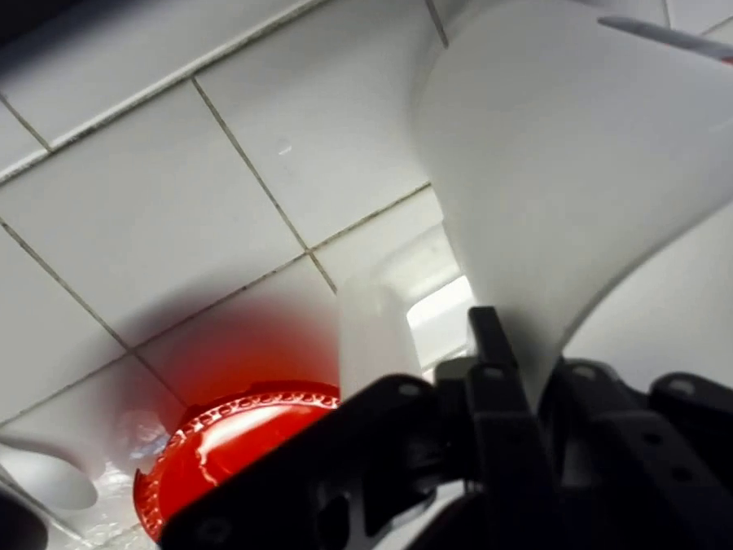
> How far is the spot at column 296, row 334 beyond the spot at column 353, row 108 as seen from the camera? Give it in centimeters. Format: JSON
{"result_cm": 5.8}
> How far is the spot at column 41, row 397 beyond the spot at column 680, row 225 as seen from the camera? Give it in centimeters. Format: JSON
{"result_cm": 22.3}
> How far is the spot at column 142, row 96 beyond the spot at column 603, row 212 as seen from the camera? Give it in centimeters. Format: JSON
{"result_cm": 14.0}
> So how far away from us is the spot at column 343, row 44 in this picture? Give it in centimeters. Format: JSON
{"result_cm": 27.8}
> Find the real distance, not the image one, between the spot at column 343, row 44 and the spot at column 680, row 225. Give it in centimeters. Format: JSON
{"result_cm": 20.3}
